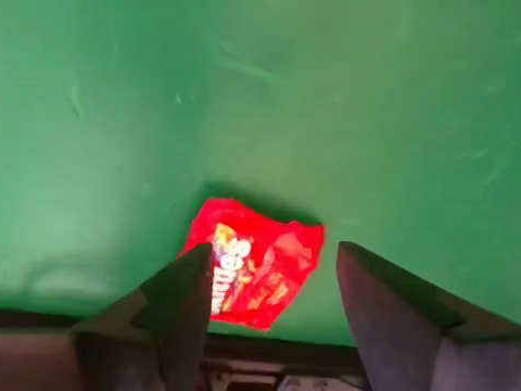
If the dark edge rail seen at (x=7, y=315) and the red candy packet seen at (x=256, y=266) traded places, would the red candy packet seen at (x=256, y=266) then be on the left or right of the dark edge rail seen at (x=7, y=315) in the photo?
left

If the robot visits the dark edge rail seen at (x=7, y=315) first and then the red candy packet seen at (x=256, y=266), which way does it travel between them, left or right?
right

